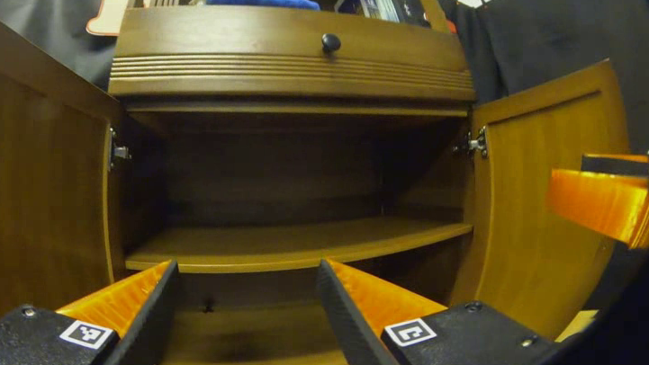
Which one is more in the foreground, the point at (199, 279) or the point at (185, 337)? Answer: The point at (185, 337)
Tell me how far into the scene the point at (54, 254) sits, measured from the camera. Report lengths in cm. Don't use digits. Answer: Fourteen centimetres
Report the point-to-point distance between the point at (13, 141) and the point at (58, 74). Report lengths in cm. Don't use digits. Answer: Eight centimetres
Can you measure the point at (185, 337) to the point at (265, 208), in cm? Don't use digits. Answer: Thirty-seven centimetres
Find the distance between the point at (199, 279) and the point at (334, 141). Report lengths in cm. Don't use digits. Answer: Forty-eight centimetres
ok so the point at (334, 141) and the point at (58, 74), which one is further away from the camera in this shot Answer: The point at (334, 141)
